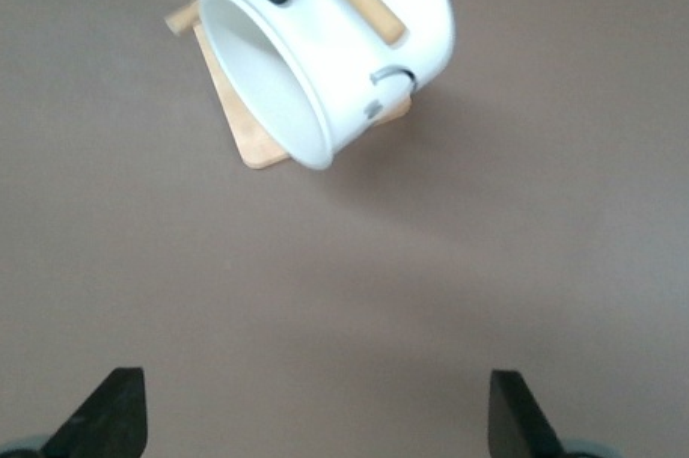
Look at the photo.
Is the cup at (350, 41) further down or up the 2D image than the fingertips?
up
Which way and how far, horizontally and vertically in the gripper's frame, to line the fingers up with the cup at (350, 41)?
right by 0.9 cm, then up by 11.2 cm
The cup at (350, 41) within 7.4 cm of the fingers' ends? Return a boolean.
false
